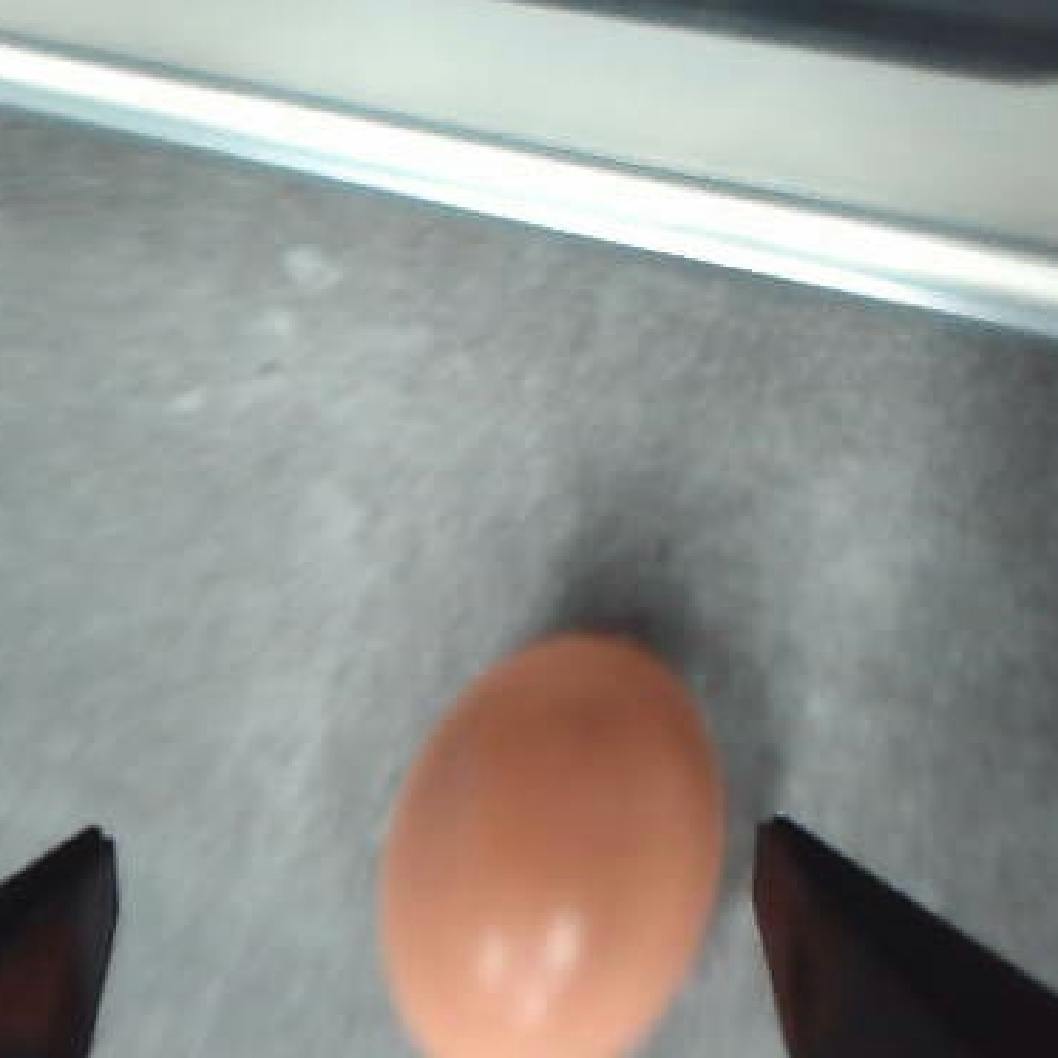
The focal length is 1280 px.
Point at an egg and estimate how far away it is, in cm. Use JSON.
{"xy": [560, 818], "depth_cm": 15.6}
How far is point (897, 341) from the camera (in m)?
0.19
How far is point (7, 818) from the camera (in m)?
0.21
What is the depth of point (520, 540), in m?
0.20
